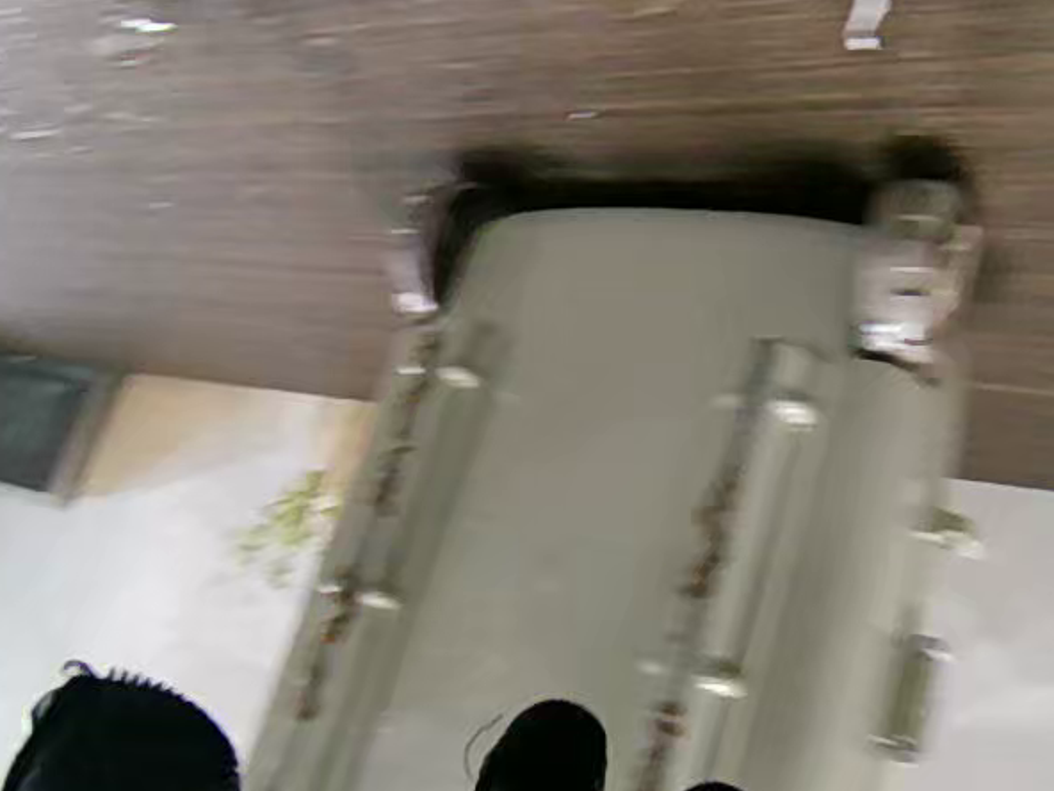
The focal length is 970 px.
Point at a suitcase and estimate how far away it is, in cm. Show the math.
Position in the image: (647, 526)
Endpoints: (323, 566), (921, 612)
Span in the image = sqrt((921 - 323)**2 + (612 - 566)**2) = 600 px
Real span ~ 17.2 cm
Distance from the camera = focal length * real span / span in the image = 970 * 17.2 / 600 = 27.8 cm
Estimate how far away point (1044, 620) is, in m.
0.451
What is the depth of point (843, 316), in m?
0.265
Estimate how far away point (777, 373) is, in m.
0.259
